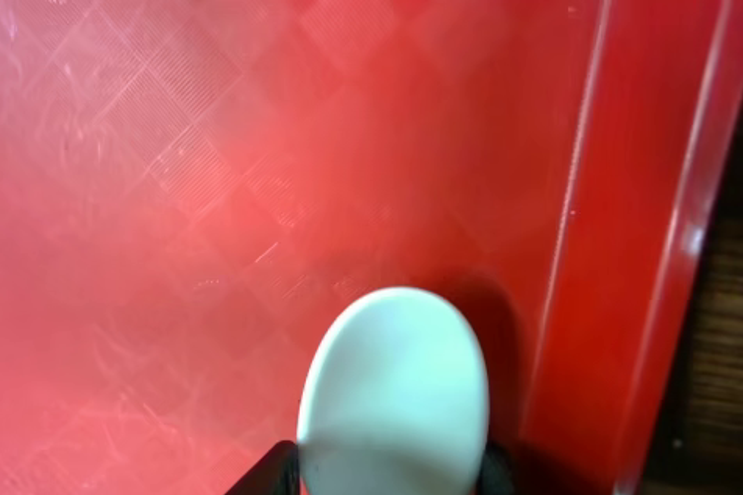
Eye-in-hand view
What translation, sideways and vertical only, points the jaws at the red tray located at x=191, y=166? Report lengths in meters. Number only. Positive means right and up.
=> (-0.035, 0.052)
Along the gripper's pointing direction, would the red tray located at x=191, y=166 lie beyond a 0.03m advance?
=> No
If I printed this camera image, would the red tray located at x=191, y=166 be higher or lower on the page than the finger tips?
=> Higher
